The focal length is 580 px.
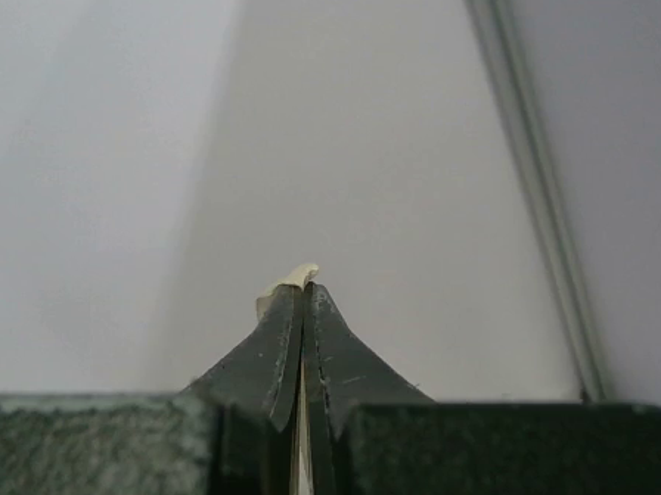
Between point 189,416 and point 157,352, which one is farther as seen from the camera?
point 157,352

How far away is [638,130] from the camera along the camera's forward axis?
488mm

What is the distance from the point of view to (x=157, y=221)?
0.659 m

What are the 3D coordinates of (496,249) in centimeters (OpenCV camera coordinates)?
(20.8, 0.2, 73.4)

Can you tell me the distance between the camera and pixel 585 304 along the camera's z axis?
0.759 meters

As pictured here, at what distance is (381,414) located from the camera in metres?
0.035

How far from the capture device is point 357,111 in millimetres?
645

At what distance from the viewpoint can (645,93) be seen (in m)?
0.455

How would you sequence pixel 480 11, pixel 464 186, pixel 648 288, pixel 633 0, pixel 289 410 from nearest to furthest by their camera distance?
pixel 289 410, pixel 633 0, pixel 648 288, pixel 480 11, pixel 464 186

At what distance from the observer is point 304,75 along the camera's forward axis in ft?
2.044

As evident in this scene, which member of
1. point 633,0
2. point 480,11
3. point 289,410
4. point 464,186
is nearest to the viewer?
point 289,410

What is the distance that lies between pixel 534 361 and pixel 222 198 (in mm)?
483

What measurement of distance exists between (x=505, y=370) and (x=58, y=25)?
0.695 metres

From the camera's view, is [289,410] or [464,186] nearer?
[289,410]

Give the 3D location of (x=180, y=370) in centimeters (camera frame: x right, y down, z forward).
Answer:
(-19.2, 15.8, 73.6)

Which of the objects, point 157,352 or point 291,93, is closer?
point 291,93

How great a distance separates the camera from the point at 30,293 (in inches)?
26.37

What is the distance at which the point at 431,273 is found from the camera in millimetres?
732

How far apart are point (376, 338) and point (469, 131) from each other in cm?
28.5

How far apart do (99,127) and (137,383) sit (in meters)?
0.329

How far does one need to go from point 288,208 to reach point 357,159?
0.098 metres

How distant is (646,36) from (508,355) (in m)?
0.481

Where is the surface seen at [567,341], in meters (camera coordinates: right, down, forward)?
(0.323, 0.128, 0.803)
